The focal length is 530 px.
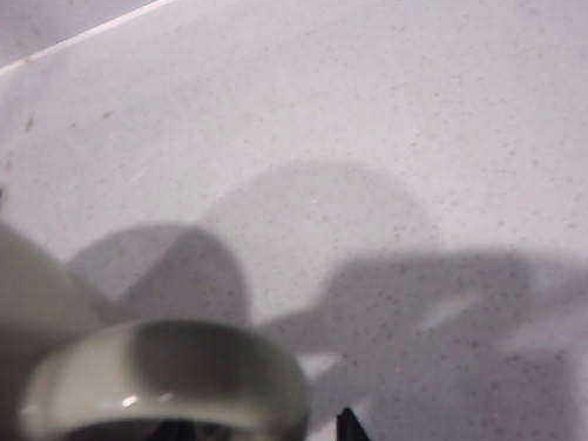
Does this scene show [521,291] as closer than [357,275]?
Yes

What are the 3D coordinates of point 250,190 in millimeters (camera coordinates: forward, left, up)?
(200, 16, 11)

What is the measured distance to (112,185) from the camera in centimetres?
22.9

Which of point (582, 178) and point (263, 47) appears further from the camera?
point (263, 47)

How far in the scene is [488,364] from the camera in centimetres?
13.5

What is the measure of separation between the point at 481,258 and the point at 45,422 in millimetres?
118

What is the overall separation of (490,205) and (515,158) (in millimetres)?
20

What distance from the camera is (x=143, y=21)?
0.309m

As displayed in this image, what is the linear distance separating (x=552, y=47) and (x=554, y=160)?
0.178ft

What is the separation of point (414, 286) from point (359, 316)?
0.018 meters

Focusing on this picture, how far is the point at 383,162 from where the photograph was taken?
187 millimetres

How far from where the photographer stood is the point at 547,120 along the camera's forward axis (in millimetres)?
174

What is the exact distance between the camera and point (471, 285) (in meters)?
0.149

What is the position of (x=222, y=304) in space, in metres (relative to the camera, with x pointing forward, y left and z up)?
(0.174, 0.023, -0.027)

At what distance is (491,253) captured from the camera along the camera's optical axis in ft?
0.499

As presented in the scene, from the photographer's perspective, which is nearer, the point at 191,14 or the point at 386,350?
the point at 386,350

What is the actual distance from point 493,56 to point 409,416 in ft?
0.450

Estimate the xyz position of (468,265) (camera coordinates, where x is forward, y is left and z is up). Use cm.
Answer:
(15.3, -5.1, -1.3)

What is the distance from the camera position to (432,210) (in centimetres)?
16.8

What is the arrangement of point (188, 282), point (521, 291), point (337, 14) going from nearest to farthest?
point (521, 291)
point (188, 282)
point (337, 14)

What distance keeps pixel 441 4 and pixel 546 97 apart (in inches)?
2.96

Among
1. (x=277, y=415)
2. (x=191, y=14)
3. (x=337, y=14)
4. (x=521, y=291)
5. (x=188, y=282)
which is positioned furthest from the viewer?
(x=191, y=14)

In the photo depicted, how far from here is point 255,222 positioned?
190 mm
